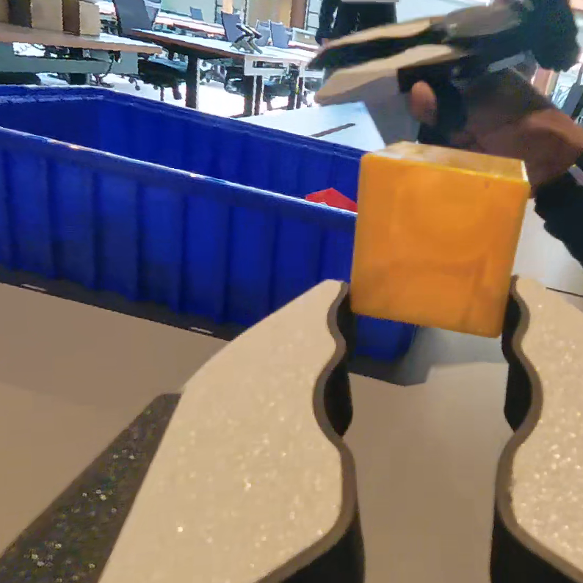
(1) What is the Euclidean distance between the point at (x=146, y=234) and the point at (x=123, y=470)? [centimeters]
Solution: roughly 37.1 centimeters
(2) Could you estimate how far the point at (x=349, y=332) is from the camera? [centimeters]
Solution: roughly 12.2 centimeters
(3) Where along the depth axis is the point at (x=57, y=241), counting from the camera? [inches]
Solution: roughly 18.6 inches
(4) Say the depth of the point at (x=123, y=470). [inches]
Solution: roughly 3.3 inches
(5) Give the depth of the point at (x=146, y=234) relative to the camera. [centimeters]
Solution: roughly 44.3 centimeters
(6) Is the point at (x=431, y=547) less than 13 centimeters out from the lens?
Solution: nope
